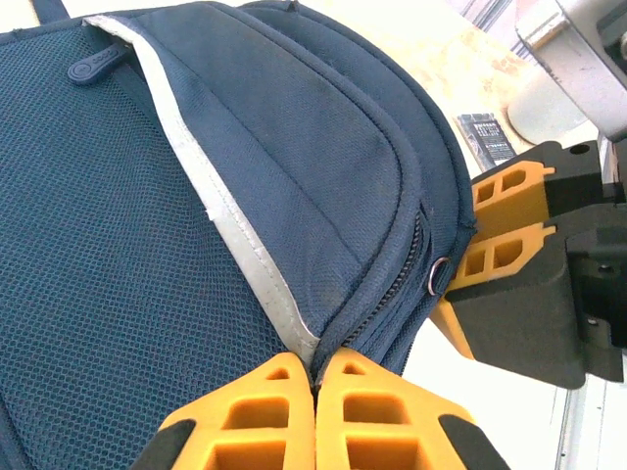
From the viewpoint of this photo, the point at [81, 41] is 19.9 cm away.
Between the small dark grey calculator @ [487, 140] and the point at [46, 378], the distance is 45.5 cm.
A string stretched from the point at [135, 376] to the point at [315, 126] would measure 10.6 cm.
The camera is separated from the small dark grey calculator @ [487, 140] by 43.9 cm.
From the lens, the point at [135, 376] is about 13.1 cm away.
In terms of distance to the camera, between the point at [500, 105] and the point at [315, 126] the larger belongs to the point at [500, 105].
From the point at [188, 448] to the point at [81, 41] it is 22.0 cm.
